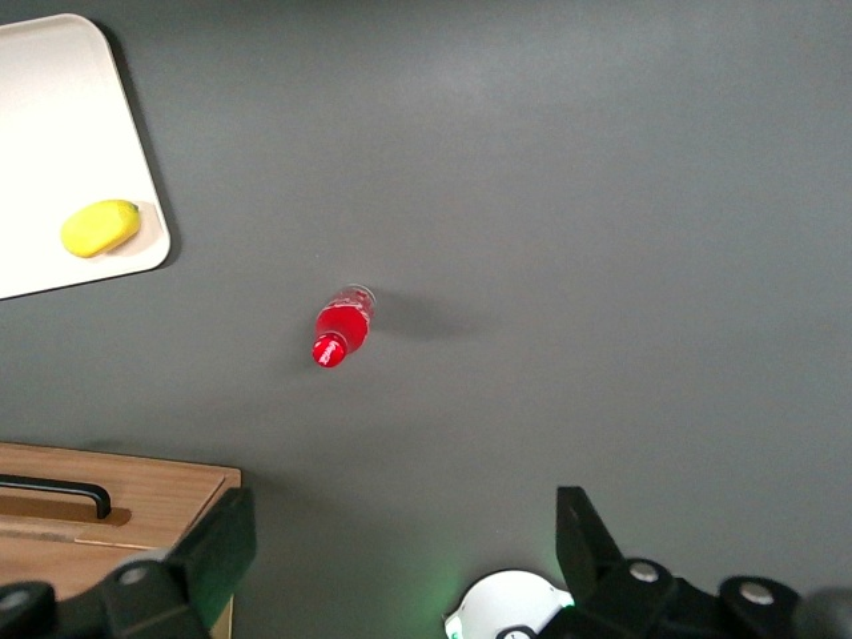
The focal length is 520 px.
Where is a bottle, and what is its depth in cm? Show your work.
Location: (341, 329)
Opposite edges: (317, 319), (368, 333)
Size in the image = sqrt((368 - 317)^2 + (333 - 319)^2) = 53 px
Actual size: about 5.0 cm
Distance = focal length * actual size / size in the image = 520 * 5.0 / 53 = 49.1 cm
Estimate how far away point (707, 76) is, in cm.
56.7
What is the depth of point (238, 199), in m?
0.573
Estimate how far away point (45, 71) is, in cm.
53.0
